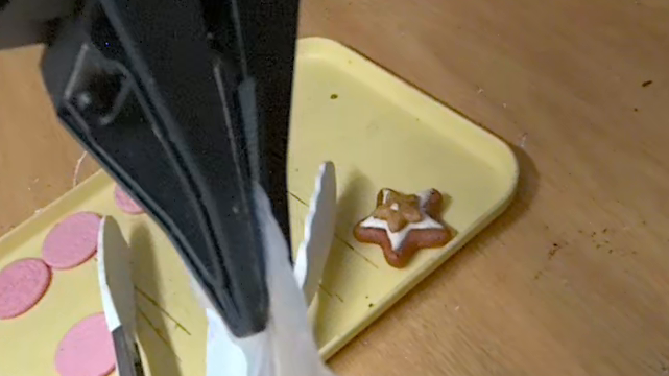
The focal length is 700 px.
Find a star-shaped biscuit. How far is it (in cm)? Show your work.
Position in the image: (402, 226)
Opposite edges: (384, 256), (434, 189)
Size in pixels = sqrt((434 - 384)**2 + (256 - 189)**2) = 84 px
True size ~ 4.7 cm
Depth = focal length * true size / size in pixels = 700 * 4.7 / 84 = 39.2 cm
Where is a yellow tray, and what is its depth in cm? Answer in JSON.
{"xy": [374, 125], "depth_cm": 45.0}
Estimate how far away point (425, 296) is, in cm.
35.8
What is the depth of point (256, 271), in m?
0.155
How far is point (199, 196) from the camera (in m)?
0.155
